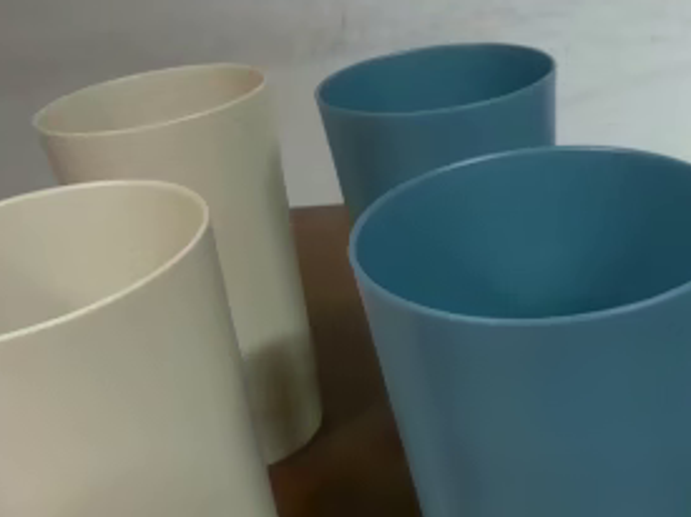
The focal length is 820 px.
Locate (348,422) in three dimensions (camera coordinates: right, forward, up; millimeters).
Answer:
(2, 407, -81)

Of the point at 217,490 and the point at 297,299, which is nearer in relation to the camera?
the point at 217,490

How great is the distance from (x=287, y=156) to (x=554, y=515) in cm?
50.5

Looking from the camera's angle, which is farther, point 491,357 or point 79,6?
point 79,6

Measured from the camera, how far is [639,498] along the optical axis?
172 mm

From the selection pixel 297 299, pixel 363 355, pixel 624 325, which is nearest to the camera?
pixel 624 325

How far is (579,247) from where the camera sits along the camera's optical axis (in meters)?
0.229

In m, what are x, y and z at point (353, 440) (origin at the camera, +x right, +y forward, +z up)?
(0.005, 0.394, -0.087)

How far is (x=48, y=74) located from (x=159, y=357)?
516mm

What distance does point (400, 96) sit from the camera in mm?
341

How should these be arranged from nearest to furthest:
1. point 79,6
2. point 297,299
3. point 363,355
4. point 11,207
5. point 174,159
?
point 11,207 → point 174,159 → point 297,299 → point 363,355 → point 79,6

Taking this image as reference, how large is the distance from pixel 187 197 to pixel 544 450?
0.126 meters

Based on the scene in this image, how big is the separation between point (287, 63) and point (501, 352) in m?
0.493

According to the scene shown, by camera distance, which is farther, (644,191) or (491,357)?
(644,191)

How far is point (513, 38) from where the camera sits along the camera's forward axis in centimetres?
57.1

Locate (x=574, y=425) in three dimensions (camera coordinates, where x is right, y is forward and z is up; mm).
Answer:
(47, 161, -34)

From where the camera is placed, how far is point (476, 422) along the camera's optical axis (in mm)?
168

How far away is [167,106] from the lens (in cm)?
38.0

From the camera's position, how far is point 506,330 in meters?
0.153

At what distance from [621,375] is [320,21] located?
1.595 feet

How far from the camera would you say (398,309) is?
0.167 m

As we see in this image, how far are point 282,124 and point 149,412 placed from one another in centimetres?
45.8

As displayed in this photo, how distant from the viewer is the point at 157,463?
21.1cm
